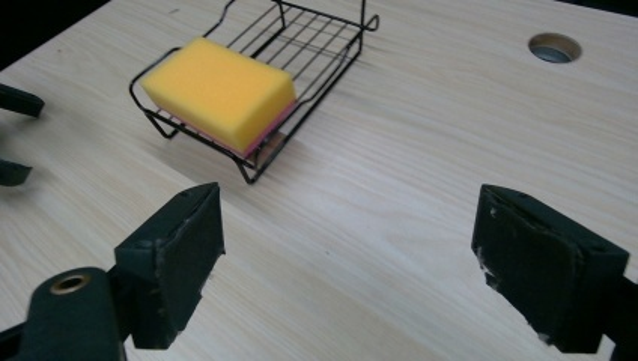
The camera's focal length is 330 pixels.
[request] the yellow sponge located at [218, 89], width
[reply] 7.1 centimetres
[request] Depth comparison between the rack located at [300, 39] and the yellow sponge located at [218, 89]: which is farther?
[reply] The rack sits farther back.
